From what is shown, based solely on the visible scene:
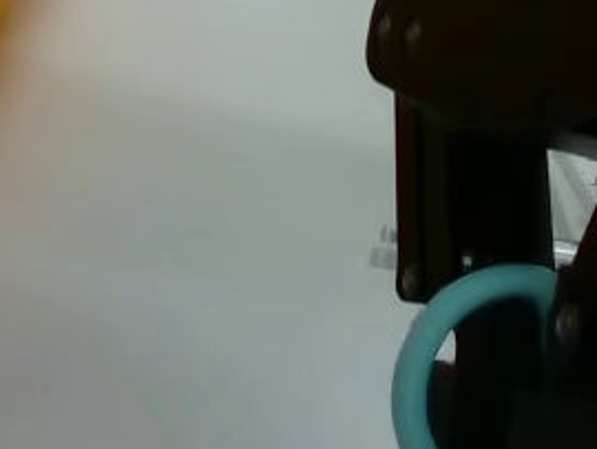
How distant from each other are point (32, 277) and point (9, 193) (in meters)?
0.029

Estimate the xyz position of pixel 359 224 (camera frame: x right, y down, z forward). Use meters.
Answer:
(0.016, 0.000, 0.352)

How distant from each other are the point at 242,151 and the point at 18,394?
0.096 metres

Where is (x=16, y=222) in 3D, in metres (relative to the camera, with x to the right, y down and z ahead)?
(-0.071, -0.001, 0.338)

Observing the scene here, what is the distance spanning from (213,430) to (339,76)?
0.127 m

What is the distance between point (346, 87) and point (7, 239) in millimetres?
110

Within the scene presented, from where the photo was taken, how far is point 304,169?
36.3 centimetres

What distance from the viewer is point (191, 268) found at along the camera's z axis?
13.20 inches

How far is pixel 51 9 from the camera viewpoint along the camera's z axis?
39.3 centimetres

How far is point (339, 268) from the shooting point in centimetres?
34.2

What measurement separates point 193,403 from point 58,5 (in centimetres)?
14.3

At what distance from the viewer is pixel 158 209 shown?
347mm

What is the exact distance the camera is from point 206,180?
0.356m

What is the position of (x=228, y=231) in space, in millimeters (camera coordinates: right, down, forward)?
(-18, 2, 345)

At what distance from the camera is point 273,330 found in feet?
1.068

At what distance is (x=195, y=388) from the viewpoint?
0.312 m

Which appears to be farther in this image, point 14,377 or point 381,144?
point 381,144

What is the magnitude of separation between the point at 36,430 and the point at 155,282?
0.050 m

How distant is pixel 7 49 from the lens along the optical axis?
37.9cm

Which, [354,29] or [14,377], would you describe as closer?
[14,377]
